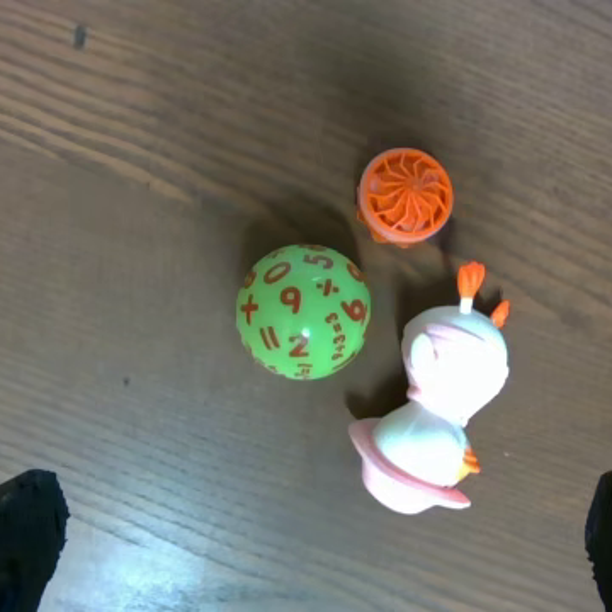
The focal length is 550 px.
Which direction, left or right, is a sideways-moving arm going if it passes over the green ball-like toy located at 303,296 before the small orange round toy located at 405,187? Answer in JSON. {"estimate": "right"}
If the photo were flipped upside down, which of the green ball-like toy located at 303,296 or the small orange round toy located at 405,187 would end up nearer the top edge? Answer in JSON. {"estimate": "the green ball-like toy"}
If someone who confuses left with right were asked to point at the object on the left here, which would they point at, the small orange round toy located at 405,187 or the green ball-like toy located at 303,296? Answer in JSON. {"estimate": "the small orange round toy"}
